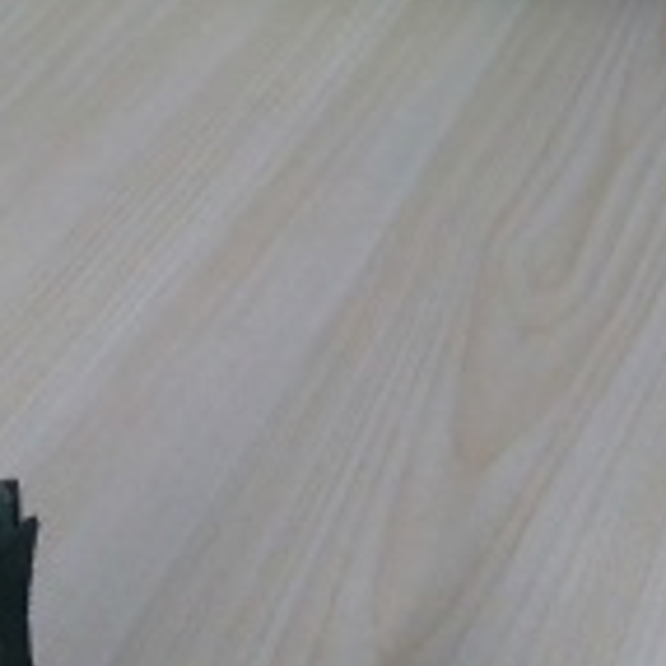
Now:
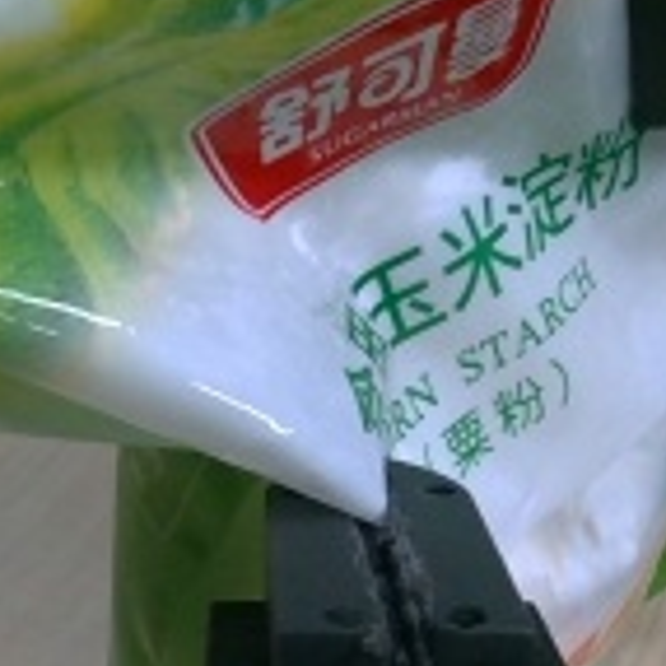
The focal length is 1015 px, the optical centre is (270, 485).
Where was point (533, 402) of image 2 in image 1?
out of view
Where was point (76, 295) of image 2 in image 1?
out of view
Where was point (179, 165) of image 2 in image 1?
out of view
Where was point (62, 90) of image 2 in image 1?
out of view
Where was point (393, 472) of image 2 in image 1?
out of view
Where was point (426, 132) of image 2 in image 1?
out of view
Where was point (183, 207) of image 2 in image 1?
out of view
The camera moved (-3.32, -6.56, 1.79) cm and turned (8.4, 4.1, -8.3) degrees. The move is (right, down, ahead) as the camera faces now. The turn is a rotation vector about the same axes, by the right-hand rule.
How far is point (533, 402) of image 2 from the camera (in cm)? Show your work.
In image 1: out of view, so can't triangulate
Depth by eye ≈ 14.1 cm
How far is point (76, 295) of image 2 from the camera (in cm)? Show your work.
In image 1: out of view, so can't triangulate
Depth by eye ≈ 8.2 cm
